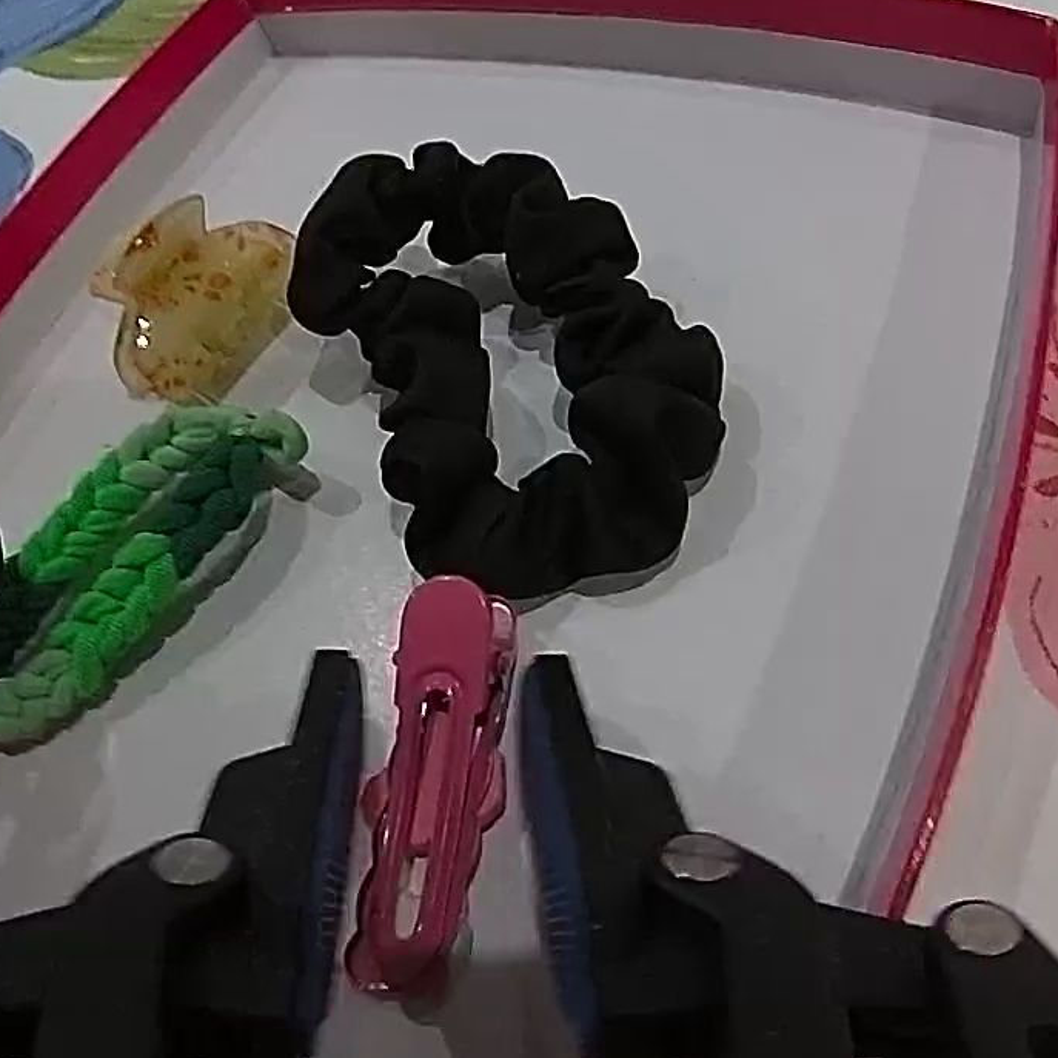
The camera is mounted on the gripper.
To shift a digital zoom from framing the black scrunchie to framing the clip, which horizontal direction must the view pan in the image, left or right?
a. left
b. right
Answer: a. left
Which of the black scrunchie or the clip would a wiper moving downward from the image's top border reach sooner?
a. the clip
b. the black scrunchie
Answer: b. the black scrunchie
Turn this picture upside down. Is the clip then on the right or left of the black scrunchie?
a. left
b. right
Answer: b. right
